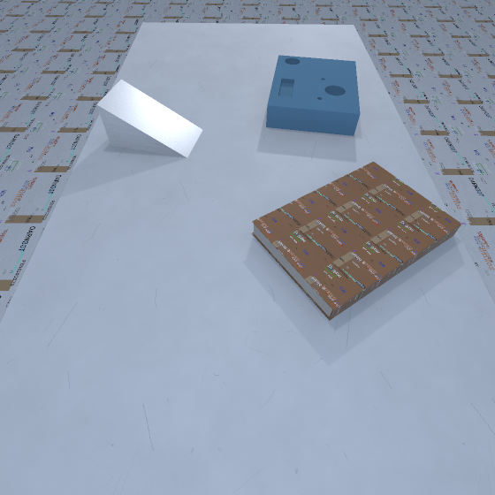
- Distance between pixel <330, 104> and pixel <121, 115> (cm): 32.1
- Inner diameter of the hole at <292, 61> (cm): 2.8
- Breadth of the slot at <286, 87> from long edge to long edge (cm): 2.3
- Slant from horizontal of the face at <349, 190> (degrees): 0
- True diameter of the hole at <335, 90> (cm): 3.5
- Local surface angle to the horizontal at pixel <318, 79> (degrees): 1
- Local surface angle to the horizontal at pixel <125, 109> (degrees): 28
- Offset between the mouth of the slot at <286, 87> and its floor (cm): 0.8
